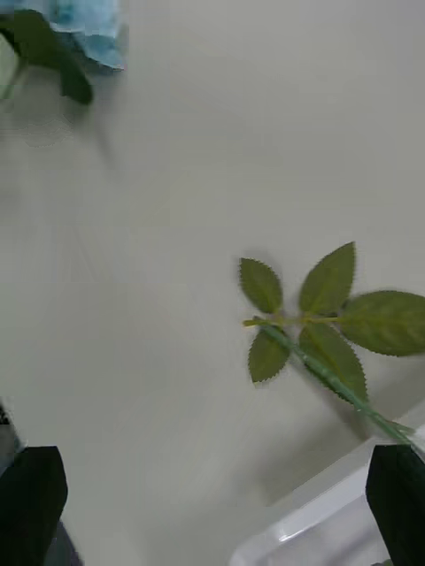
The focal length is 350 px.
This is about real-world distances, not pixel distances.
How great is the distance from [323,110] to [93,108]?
22.6 centimetres

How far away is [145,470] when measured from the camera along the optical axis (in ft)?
0.943

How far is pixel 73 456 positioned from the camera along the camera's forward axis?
1.030 feet

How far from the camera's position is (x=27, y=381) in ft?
1.122

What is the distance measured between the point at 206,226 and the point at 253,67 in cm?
14.1

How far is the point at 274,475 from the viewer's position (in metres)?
0.251

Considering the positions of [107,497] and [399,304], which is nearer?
[399,304]

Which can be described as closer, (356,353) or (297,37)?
(356,353)

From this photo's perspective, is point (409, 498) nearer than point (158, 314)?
Yes

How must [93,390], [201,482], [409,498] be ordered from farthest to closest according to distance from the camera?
1. [93,390]
2. [201,482]
3. [409,498]

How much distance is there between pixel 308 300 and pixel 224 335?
0.070 meters

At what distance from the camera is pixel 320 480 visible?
212mm

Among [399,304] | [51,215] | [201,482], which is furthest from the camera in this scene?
[51,215]

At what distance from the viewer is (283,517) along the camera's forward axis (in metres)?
0.209

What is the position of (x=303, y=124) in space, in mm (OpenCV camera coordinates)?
(75, -126, 272)

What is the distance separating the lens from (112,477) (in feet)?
0.976

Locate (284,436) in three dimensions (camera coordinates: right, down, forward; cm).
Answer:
(5.6, 11.1, 25.2)

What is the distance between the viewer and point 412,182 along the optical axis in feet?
0.787

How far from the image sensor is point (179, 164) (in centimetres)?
30.7

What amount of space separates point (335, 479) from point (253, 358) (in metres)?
0.094

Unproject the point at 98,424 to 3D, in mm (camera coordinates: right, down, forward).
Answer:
(-97, 125, 308)

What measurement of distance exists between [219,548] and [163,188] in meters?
0.294

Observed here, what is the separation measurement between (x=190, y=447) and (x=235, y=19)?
14.44 inches
